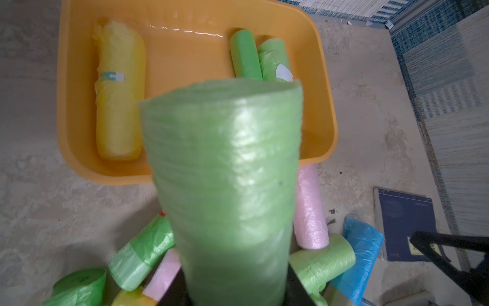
How big is the yellow roll located at [119, 85] along its longest side? Use inches. About 6.2 in
Find which of the light green roll located at [318, 266] and the yellow roll located at [119, 85] lies farther from the camera. The light green roll
Distance from the light green roll located at [318, 266] to the pink roll located at [309, 219]? Use inches. About 2.3 in
Depth of the pink roll located at [309, 219] from the viewer? Use inches. About 10.3 in
